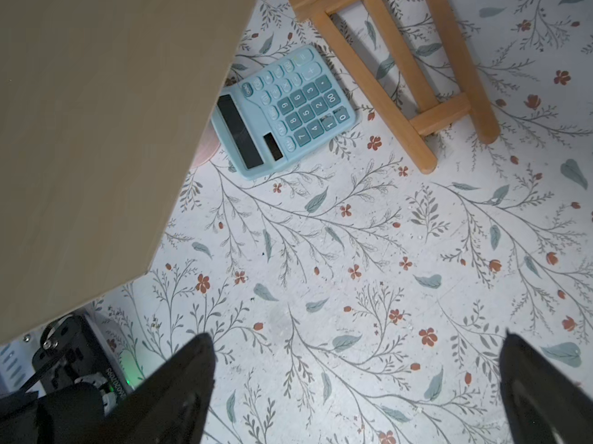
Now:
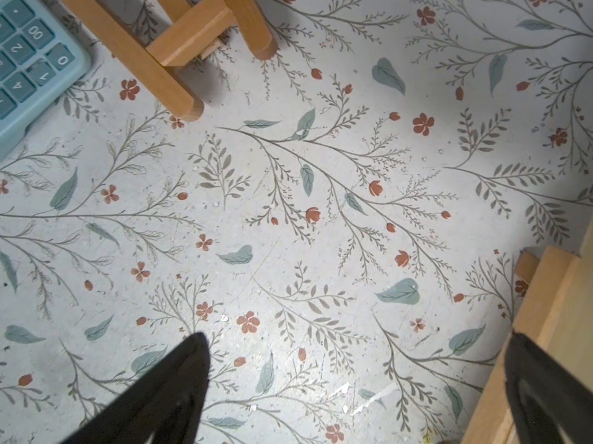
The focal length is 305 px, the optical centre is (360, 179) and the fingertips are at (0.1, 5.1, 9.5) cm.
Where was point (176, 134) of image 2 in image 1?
[400, 180]
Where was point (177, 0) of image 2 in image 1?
[426, 92]
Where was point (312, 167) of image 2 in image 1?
[500, 228]
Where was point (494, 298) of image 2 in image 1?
out of view
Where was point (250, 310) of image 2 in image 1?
[431, 327]
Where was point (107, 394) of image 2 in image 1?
[310, 357]
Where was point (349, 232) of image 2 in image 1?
[524, 288]
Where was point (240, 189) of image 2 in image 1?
[440, 231]
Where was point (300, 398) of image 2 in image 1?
[460, 416]
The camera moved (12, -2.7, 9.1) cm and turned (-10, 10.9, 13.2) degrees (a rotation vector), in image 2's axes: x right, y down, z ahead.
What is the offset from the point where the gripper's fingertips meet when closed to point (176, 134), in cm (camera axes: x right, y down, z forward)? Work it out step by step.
Match in image 1: (400, 180)
Lens distortion: small
With the camera's turn undone = (400, 180) rotated by (10, -10.9, -13.2) degrees = (335, 124)
Parallax in x = 335 - 176 = 159 px
Pixels from centre = 335 - 360 = -25 px
Depth = (focal length * move right - pixels from centre * move ahead) / parallax = (305 * 12 - (-25) * 9.1) / 159 = (3660 - (-227.5)) / 159 = 3887.5 / 159 = 24.4 cm
Right of the camera: about -14.7 cm
Down from the camera: about -3.3 cm
Offset = (right, down, depth) - fingertips = (-14.7, -3.3, 24.4) - (0.1, 5.1, 9.5) = (-14.8, -8.4, 14.9) cm
Would the fingertips close on that exact spot? no
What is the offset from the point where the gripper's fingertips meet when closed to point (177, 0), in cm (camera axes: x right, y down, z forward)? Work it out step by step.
Match in image 1: (426, 92)
Lens distortion: small
With the camera's turn undone = (426, 92) rotated by (10, -10.9, -13.2) degrees = (341, 26)
Parallax in x = 341 - 177 = 164 px
Pixels from centre = 341 - 360 = -19 px
Depth = (focal length * move right - pixels from centre * move ahead) / parallax = (305 * 12 - (-19) * 9.1) / 164 = (3660 - (-172.9)) / 164 = 3832.9 / 164 = 23.4 cm
Right of the camera: about -14.0 cm
Down from the camera: about -12.8 cm
Offset = (right, down, depth) - fingertips = (-14.0, -12.8, 23.4) - (0.1, 5.1, 9.5) = (-14.1, -17.9, 13.9) cm
Would the fingertips close on that exact spot? no
